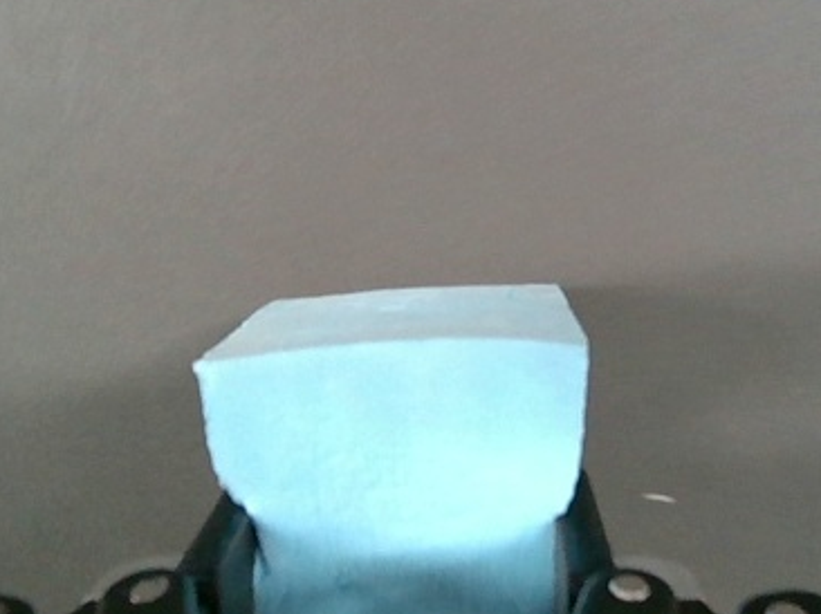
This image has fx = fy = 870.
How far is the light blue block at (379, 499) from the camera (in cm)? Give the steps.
Actual size: about 5.3 cm
Opposite edges: (245, 506), (573, 490)
Apparent size = sqrt((573 - 245)^2 + (506 - 490)^2) = 328 px
Distance = focal length * actual size / apparent size = 870 * 5.3 / 328 = 14.1 cm
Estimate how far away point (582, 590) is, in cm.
12.2
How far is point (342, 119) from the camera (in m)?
0.22
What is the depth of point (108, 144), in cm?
21.5
